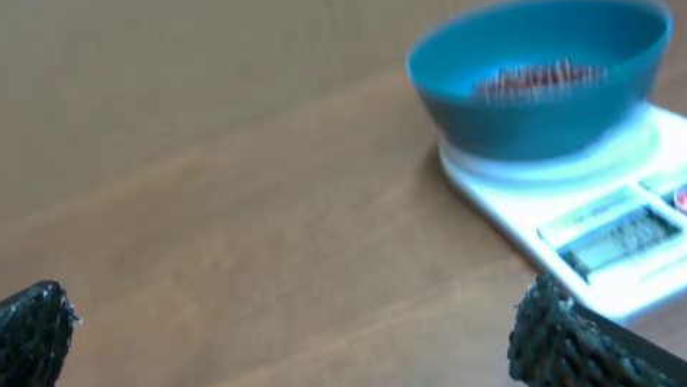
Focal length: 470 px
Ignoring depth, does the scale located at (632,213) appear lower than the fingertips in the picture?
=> No
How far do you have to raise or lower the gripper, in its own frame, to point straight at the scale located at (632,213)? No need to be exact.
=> Down by 0.09 meters
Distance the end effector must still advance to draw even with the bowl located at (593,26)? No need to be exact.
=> About 0.29 meters
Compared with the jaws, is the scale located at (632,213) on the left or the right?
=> Right
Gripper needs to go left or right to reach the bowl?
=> Right
